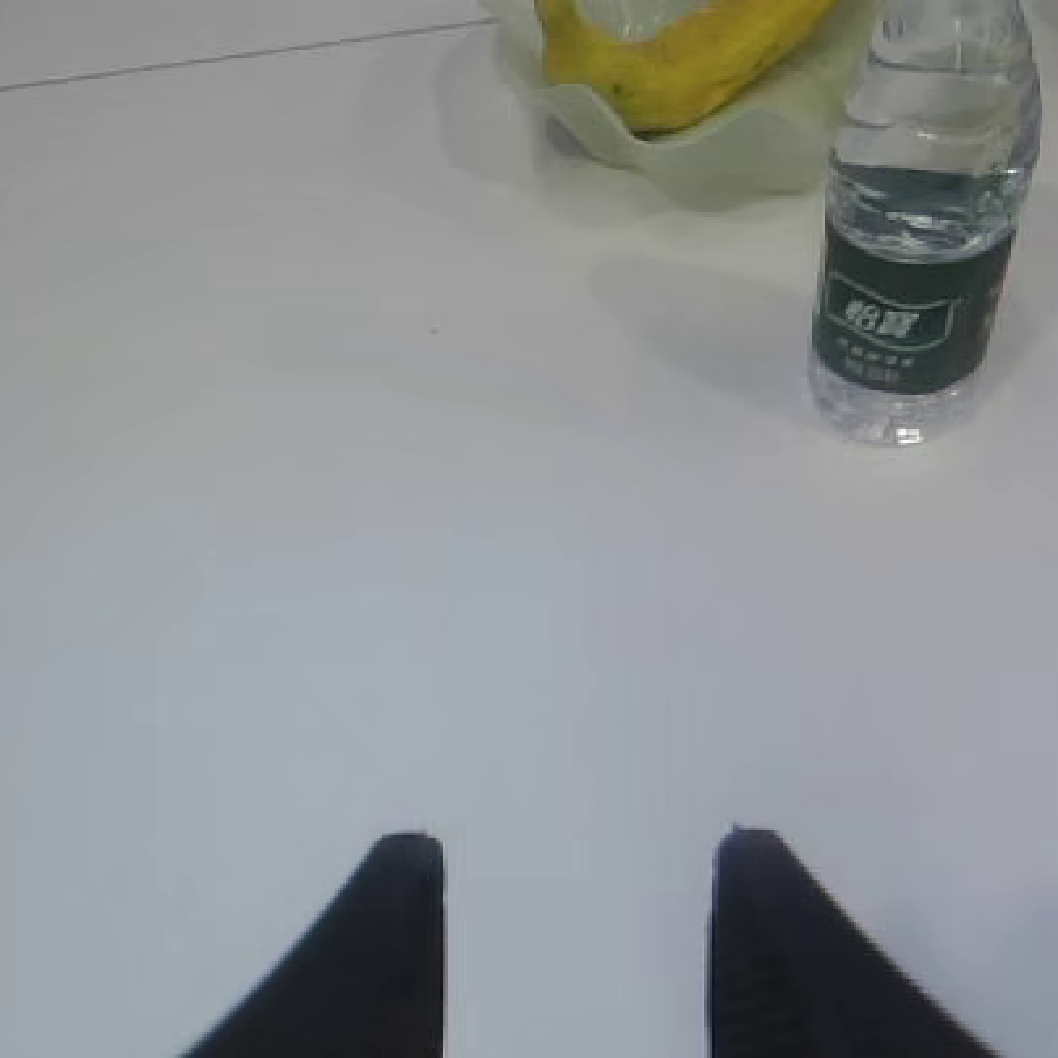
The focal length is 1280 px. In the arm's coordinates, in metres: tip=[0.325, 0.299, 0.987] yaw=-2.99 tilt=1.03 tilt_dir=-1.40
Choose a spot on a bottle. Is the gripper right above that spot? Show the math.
Bottle: at (936, 145)
Going straight down, the gripper lands: below the image
Offset right in the image ≈ 0.099 m
Offset up in the image ≈ 0.278 m
Image right, in the arm's axes = (cos(yaw), sin(yaw)) = (cos(-2.99), sin(-2.99)) = (-0.989, -0.151)
Image up, in the arm's axes = (-sin(yaw), cos(yaw)) = (0.151, -0.989)
Move = offset right × image right + offset up × image up = 0.099 × (-0.989, -0.151) + 0.278 × (0.151, -0.989) = (-0.056, -0.290) m
Goal = tip + move = (0.325, 0.299) + (-0.056, -0.290) = (0.269, 0.009) m
Distance to move = √((-0.056)² + (-0.290)²) = 0.295 m
Lined up (within 0.02 m)? 0.295 ≥ 0.02, so no
